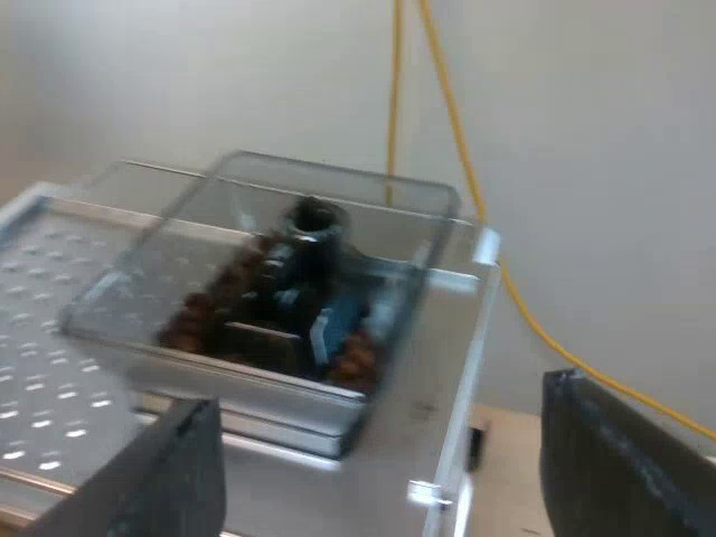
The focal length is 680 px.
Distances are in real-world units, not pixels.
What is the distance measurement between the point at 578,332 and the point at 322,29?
0.669 m

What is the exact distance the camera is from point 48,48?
47.15 inches

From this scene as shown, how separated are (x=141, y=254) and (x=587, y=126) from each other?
33.42 inches

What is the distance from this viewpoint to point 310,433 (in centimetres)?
28.3

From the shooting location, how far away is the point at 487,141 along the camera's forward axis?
1070 mm

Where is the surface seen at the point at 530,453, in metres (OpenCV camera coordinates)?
(0.167, 0.177, 0.705)

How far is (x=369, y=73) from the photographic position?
1.062 metres

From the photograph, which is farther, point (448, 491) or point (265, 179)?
point (265, 179)

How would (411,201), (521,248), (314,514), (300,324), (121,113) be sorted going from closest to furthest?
1. (314,514)
2. (300,324)
3. (411,201)
4. (521,248)
5. (121,113)

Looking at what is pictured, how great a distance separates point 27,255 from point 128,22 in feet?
2.813

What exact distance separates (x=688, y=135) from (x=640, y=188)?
10.1cm

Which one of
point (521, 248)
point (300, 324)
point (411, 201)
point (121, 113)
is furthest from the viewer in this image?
point (121, 113)

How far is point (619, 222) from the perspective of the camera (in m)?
1.084

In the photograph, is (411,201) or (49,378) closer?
(49,378)

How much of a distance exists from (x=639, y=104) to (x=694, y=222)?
8.20 inches

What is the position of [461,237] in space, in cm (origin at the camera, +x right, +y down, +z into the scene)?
(5.7, -2.7, 41.9)

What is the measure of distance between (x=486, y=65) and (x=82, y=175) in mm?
809

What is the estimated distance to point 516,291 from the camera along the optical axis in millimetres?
1198

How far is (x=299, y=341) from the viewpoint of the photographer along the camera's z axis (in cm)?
30.4

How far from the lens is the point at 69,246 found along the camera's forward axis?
1.340 feet

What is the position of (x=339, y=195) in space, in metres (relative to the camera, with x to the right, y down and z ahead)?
(-0.016, -0.048, 0.382)

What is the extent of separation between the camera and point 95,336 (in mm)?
269
